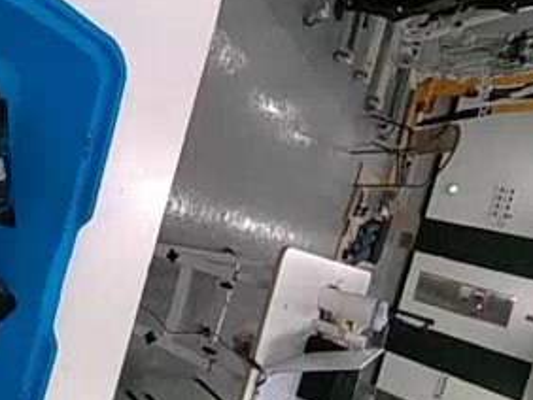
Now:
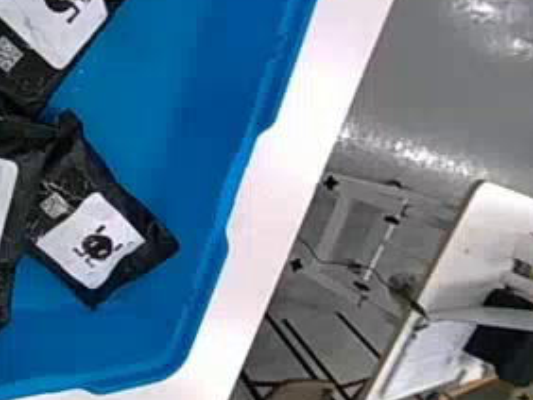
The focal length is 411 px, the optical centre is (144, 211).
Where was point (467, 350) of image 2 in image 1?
[300, 395]
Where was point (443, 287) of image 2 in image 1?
[272, 342]
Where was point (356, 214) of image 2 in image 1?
[198, 282]
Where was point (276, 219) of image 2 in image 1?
[114, 303]
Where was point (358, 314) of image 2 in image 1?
[211, 377]
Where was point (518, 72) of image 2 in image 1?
[301, 158]
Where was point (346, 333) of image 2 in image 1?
[205, 396]
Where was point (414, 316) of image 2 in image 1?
[254, 372]
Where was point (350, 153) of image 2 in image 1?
[189, 226]
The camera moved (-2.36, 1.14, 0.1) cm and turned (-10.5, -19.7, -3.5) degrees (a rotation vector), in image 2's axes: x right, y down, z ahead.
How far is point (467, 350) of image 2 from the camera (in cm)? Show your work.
In image 1: (300, 395)
Lens distortion: small
Without the rotation = (300, 395) rotated by (10.5, 19.7, 3.5) degrees = (462, 353)
Disparity in x = 462 - 467 = -5 px, too small to triangulate
Estimated depth ≈ 115.3 cm
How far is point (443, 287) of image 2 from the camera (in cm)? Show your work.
In image 1: (272, 342)
Lens distortion: small
Without the rotation = (272, 342) rotated by (10.5, 19.7, 3.5) degrees = (435, 292)
Disparity in x = 435 - 443 = -8 px, too small to triangulate
Estimated depth ≈ 93.1 cm
